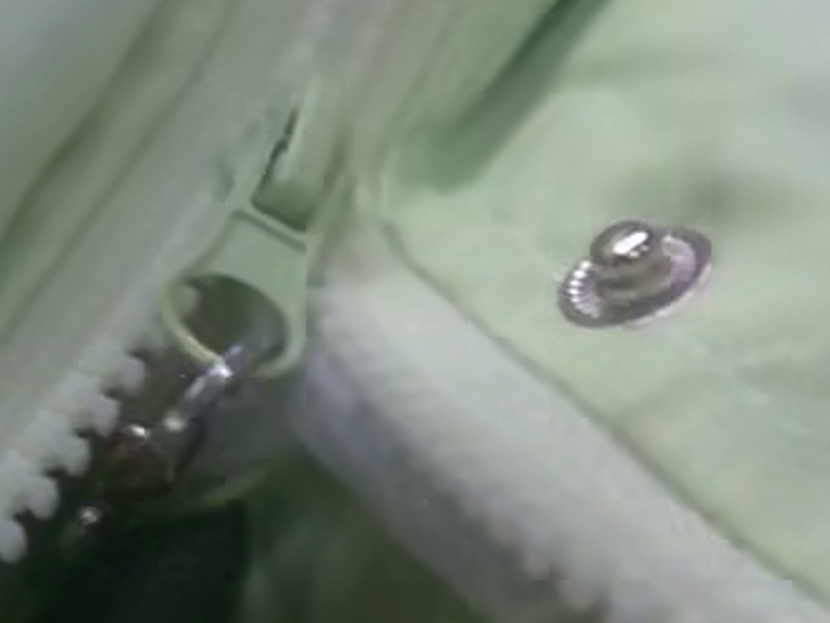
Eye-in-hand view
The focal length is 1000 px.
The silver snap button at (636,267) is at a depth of 7.6 centimeters.
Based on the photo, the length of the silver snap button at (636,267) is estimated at 1.2 centimeters.
